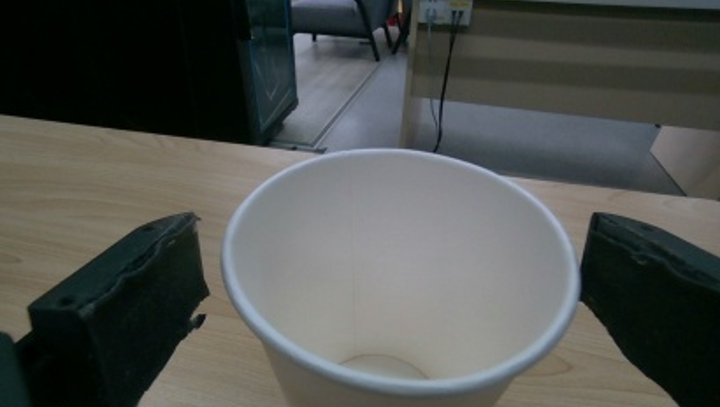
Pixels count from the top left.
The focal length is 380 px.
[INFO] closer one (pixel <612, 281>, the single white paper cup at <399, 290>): pixel <612, 281>
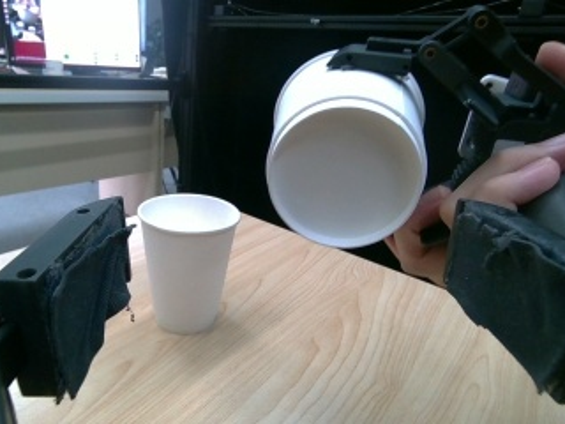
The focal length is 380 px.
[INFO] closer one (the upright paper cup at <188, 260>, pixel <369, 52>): pixel <369, 52>
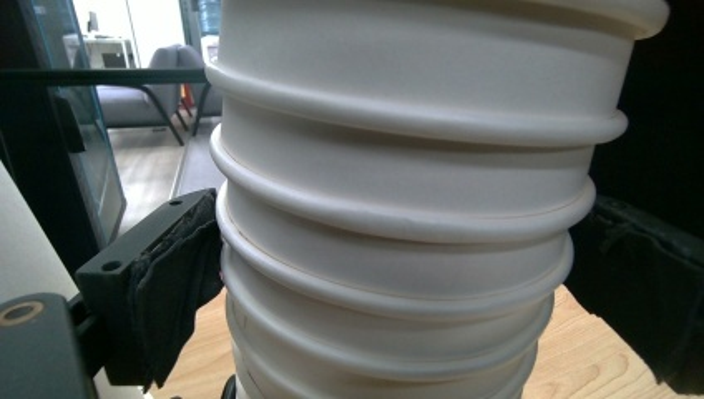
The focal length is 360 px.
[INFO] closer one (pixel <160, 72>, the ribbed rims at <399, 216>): ribbed rims at <399, 216>
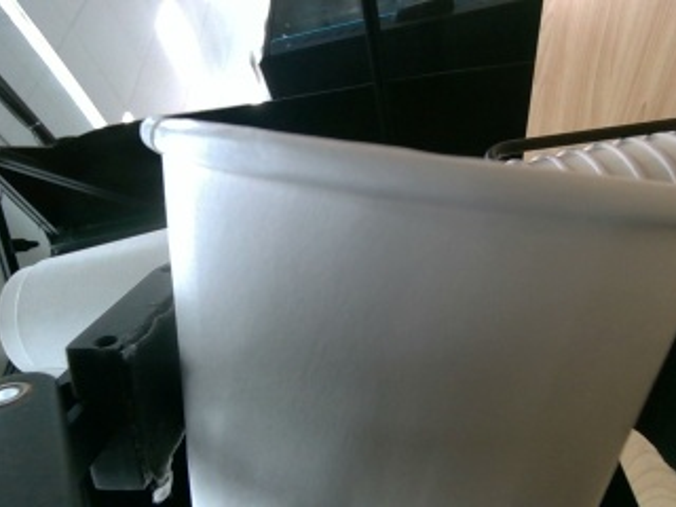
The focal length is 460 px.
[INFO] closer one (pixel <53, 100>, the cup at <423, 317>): cup at <423, 317>
